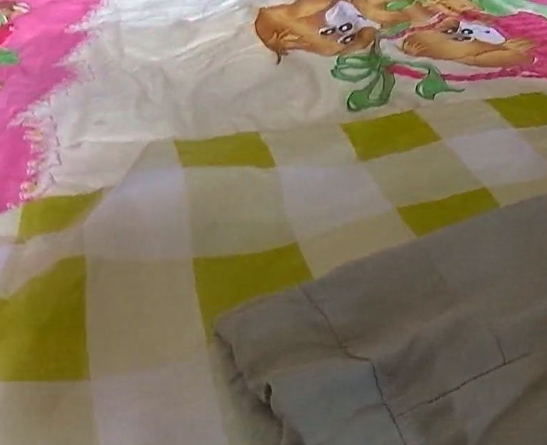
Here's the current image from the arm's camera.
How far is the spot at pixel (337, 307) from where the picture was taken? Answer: Around 214 mm.
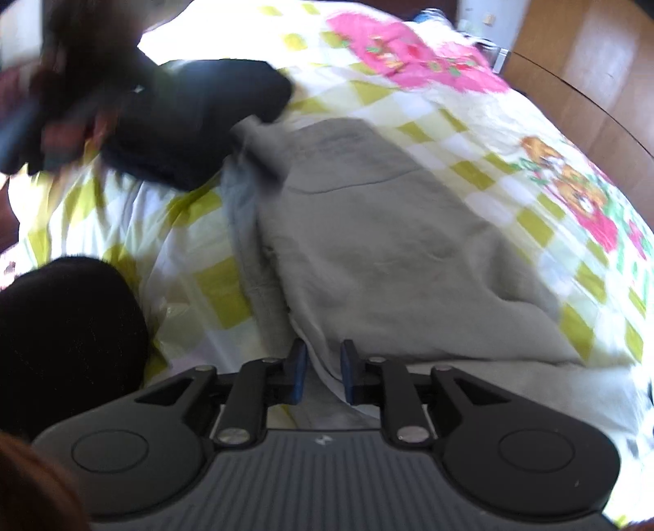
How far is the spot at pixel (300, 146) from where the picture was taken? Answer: Around 295 mm.
